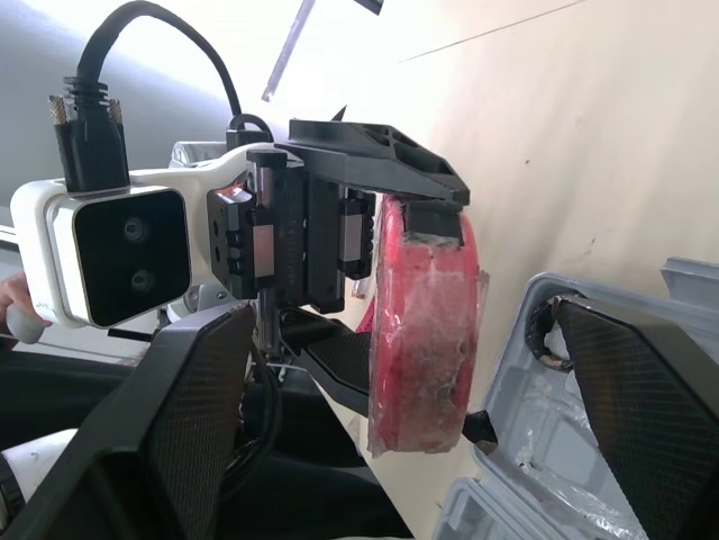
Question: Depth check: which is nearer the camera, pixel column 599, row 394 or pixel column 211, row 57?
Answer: The closer one is pixel column 599, row 394.

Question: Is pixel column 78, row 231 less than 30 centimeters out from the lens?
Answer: yes

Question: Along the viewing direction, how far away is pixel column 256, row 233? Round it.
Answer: Around 16 centimeters.

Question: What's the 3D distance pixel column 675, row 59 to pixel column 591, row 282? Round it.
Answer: About 13 centimeters apart.

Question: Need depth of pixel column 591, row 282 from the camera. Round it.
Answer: Roughly 22 centimeters.

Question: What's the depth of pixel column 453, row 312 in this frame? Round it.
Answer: The camera is 8 centimeters from pixel column 453, row 312.

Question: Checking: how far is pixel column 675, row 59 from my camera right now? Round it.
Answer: Looks like 24 centimeters.

